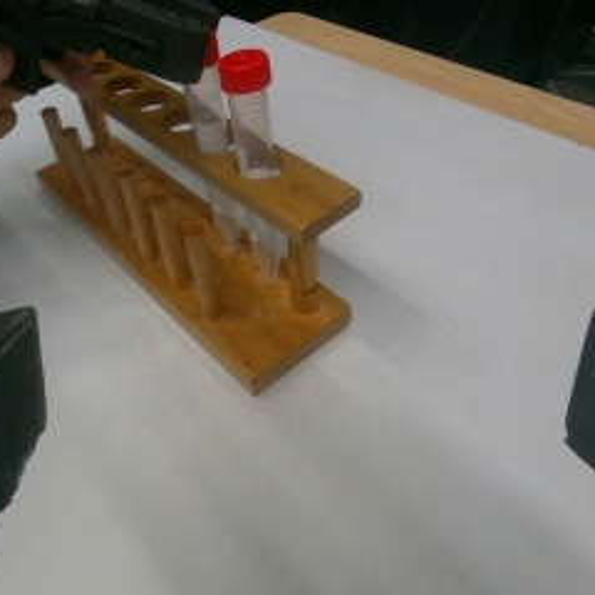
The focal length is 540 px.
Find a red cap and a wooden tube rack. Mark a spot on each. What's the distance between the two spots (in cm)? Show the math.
Red cap: pixel (244, 68), depth ~ 21.0 cm
Wooden tube rack: pixel (259, 321), depth ~ 27.3 cm
Difference in the image plane ~ 10.2 cm
Depth difference = 27.3 - 21.0 = 6.3 cm
Straight-line distance = sqrt(difference in the image plane**2 + depth difference**2) = sqrt(10.2**2 + 6.3**2) = 12.0 cm
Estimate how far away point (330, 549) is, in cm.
20.9
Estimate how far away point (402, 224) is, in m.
0.339
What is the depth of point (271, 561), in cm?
20.8
